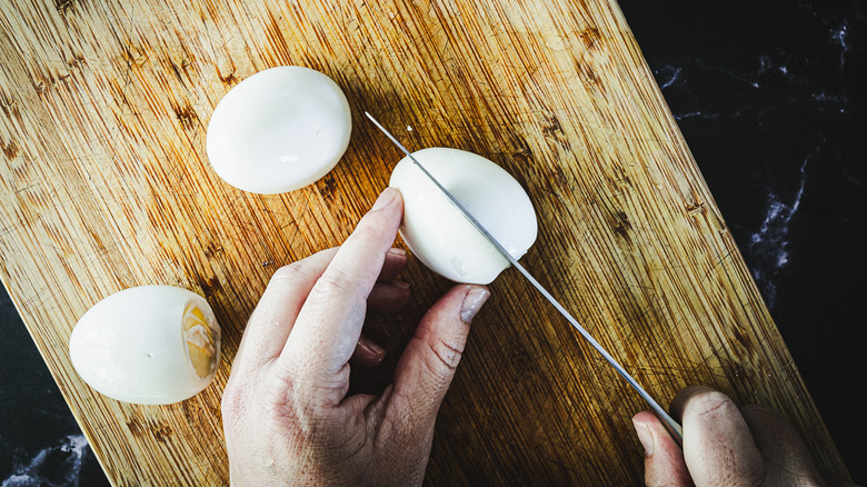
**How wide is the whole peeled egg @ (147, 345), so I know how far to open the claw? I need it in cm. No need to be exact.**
Approximately 4 cm

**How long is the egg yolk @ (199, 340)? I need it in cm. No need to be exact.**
Approximately 3 cm

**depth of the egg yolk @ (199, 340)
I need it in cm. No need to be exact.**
Approximately 22 cm

